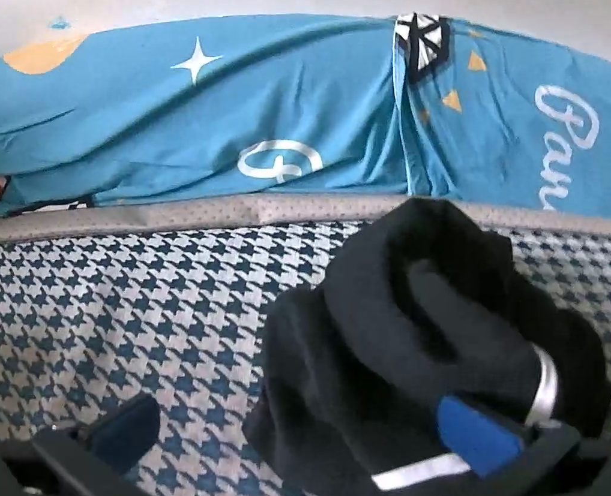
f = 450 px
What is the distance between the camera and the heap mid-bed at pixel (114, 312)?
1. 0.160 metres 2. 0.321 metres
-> 2
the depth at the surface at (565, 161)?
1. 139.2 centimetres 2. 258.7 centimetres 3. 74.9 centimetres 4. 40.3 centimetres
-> 4
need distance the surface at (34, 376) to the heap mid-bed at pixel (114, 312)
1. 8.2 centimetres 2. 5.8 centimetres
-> 1
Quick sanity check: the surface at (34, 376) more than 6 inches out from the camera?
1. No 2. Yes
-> 2
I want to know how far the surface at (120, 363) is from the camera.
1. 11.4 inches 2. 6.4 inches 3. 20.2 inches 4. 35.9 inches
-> 1
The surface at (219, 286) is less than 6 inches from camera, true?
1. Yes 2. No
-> 2
